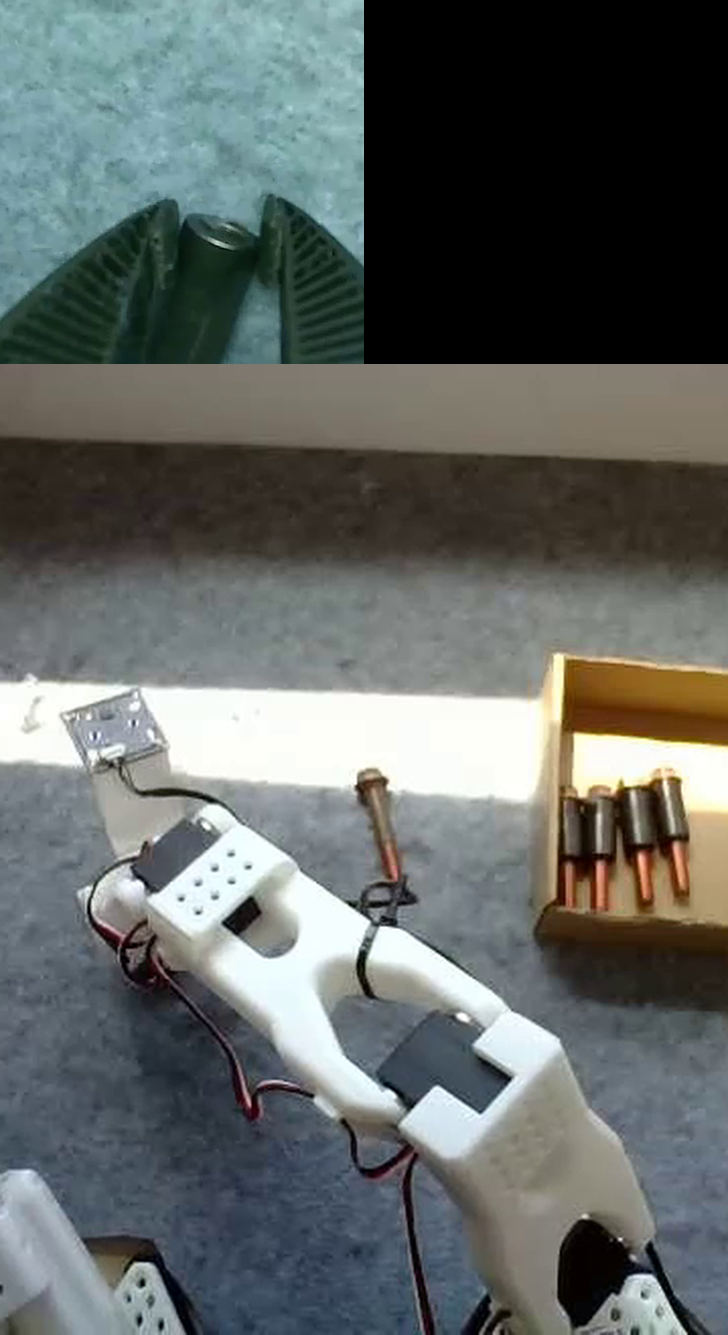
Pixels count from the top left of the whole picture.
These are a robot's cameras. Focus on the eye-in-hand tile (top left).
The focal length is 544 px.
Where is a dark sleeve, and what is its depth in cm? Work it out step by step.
Pixel: (204, 311)
Edge pixels: (169, 297), (237, 316)
Size in the image = sqrt((237 - 169)^2 + (316 - 297)^2) = 71 px
Physical size ≈ 1.5 cm
Depth = focal length * physical size / size in the image = 544 * 1.5 / 71 = 11.5 cm
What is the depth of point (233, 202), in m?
0.121
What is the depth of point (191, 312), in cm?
11.3
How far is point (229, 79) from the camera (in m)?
0.118
